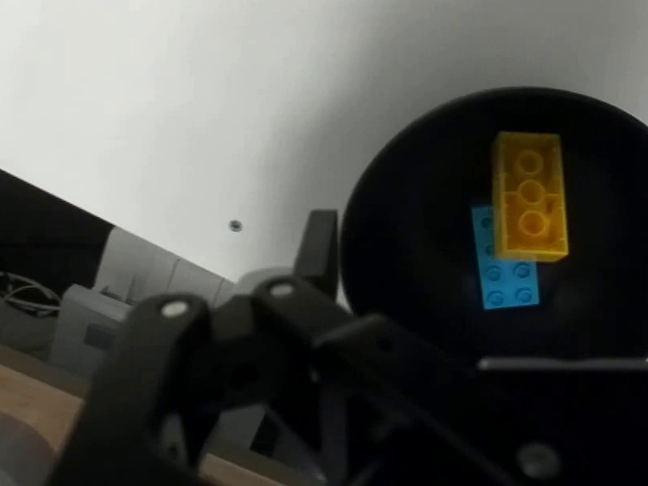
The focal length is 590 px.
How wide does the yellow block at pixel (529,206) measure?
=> 34mm.
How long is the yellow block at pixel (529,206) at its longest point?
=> 62mm.
